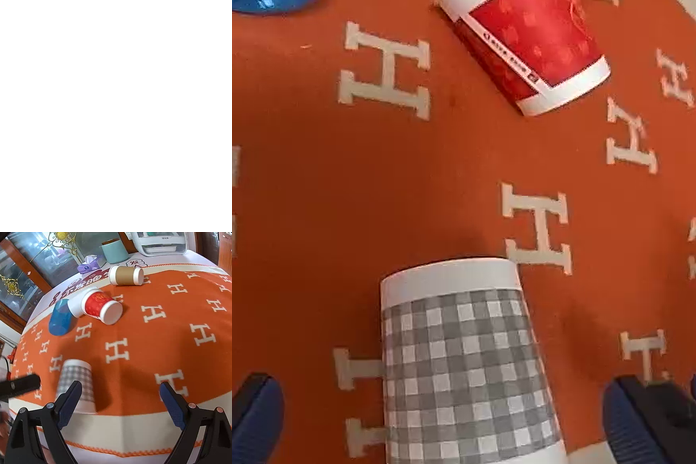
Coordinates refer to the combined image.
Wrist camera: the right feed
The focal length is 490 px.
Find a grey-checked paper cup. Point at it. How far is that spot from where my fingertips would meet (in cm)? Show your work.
Where the fingertips would meet: pixel (444, 371), depth ≈ 13.1 cm
Grey-checked paper cup: pixel (469, 391), depth ≈ 15.3 cm
Ahead = object depth − fingertip depth = 15.3 − 13.1 = 2.2 cm
Right of the fingertips ≈ 0.8 cm
Down from the fingertips ≈ 1.3 cm
Straight-line distance = √(ahead² + right² + down²) = √(2.2² + 0.8² + 1.3²) = 2.7 cm
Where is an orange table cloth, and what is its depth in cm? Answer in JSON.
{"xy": [268, 94], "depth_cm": 19.4}
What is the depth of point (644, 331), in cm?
29.4
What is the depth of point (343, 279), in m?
0.20
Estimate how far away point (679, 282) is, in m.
0.32
